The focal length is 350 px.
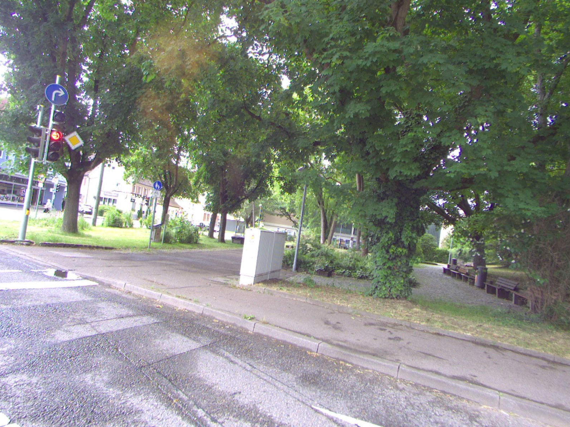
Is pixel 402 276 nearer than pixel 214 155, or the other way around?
pixel 402 276

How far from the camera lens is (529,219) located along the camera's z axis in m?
6.09

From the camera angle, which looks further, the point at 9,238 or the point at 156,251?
the point at 156,251

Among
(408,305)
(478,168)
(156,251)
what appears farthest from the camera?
(156,251)

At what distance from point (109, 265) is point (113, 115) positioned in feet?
18.4

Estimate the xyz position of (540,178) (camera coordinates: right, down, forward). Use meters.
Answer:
(4.78, -0.64, 6.73)

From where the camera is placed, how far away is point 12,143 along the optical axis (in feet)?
42.3

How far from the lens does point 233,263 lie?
559 inches

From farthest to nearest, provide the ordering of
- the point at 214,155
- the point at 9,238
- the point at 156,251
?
the point at 214,155 > the point at 156,251 > the point at 9,238

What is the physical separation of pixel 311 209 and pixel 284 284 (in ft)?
124

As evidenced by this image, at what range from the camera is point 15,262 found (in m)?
7.68

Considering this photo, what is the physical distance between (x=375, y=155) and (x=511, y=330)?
4207 millimetres

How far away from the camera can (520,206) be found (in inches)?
235

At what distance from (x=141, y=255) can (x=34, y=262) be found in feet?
15.8

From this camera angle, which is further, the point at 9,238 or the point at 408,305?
the point at 9,238

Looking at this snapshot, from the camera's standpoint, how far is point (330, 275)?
14.8 meters

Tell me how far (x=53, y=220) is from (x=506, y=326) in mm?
21370

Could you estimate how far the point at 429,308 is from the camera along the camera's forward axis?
8.30 metres

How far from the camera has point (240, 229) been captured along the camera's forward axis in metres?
33.2

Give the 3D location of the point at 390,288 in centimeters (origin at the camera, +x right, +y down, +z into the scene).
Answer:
(254, 174, 848)

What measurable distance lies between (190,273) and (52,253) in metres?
3.89

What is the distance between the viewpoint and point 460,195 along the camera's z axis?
8278 millimetres

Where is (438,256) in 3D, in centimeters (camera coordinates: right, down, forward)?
(2307, 628, 5322)
